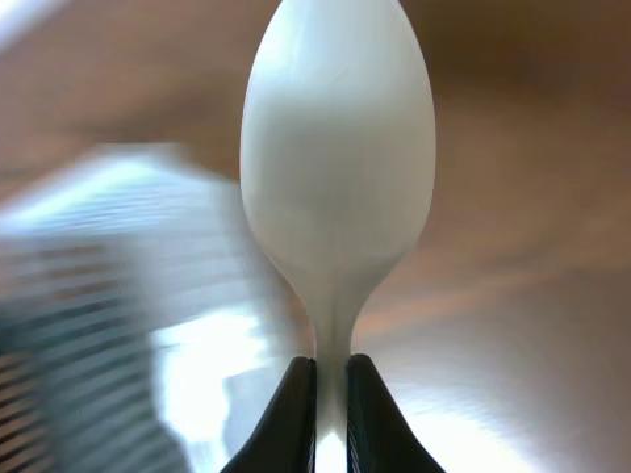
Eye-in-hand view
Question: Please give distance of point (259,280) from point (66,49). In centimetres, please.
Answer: 23.9 centimetres

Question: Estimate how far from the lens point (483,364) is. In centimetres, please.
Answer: 24.5 centimetres

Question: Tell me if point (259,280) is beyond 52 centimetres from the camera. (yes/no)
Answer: no

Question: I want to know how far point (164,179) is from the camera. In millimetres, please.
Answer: 308 millimetres

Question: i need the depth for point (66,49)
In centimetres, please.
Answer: 33.2 centimetres

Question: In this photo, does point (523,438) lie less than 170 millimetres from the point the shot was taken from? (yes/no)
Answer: no

